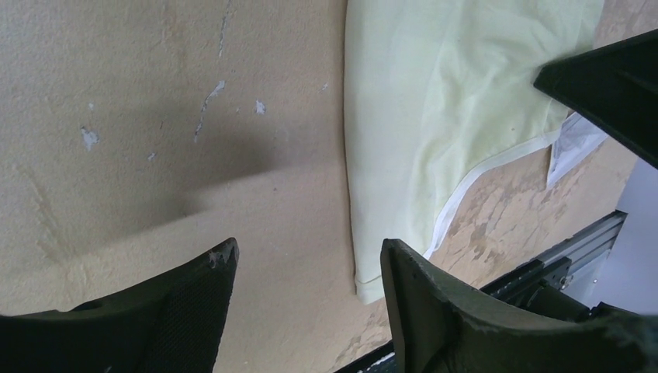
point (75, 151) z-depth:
0.128 metres
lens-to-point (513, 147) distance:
0.293 metres
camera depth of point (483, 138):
0.263 metres
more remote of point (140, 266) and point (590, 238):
point (590, 238)
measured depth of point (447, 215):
0.282 metres
